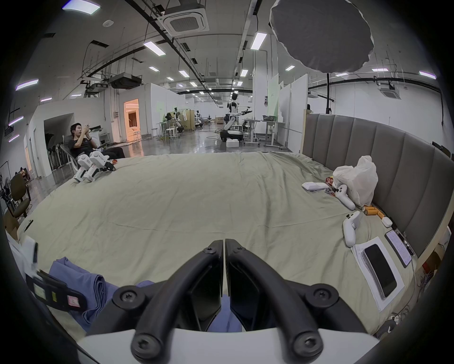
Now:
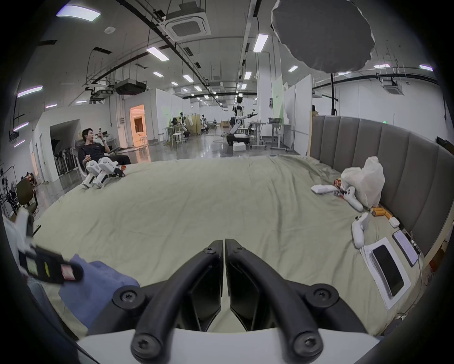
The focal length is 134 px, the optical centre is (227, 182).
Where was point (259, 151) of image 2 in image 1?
[252, 148]
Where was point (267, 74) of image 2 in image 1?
[263, 72]
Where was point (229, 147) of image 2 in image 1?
[222, 143]
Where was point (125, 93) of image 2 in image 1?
[120, 87]
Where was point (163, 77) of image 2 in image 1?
[159, 72]
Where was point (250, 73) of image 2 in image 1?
[246, 71]
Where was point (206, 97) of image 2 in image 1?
[201, 92]
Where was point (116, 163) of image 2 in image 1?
[107, 157]
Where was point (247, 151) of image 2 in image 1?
[240, 148]
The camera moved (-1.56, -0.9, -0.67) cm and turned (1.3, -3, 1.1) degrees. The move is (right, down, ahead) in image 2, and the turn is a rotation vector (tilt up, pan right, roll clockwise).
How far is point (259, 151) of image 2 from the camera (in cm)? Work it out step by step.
Same point in image 1: (252, 148)
Lens distortion: small
Without the rotation = (252, 148) rotated by (-1.3, 3, -1.1) degrees = (259, 150)
Disparity in y = 150 - 151 = -1 px, too small to triangulate
Depth by eye ~ 336.5 cm
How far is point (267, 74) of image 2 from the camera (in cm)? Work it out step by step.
Same point in image 1: (263, 72)
Lens distortion: too large to triangulate
Depth by eye ~ 440.5 cm
